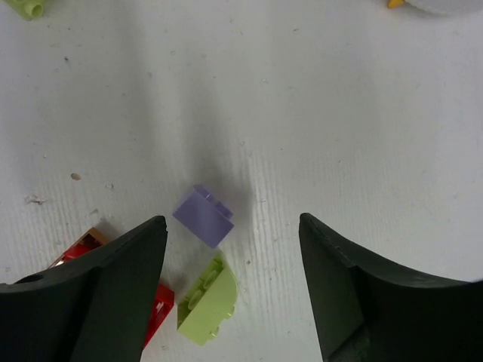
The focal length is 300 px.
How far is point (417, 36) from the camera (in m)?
0.22
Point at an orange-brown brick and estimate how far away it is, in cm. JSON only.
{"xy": [89, 238], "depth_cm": 17.8}
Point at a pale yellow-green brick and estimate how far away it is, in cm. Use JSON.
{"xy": [207, 297], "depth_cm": 17.6}
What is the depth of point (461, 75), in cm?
23.5
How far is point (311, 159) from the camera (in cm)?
21.5
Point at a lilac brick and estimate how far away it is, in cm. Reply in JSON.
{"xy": [203, 217], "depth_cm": 17.2}
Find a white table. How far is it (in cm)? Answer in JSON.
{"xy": [339, 113], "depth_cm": 21.7}
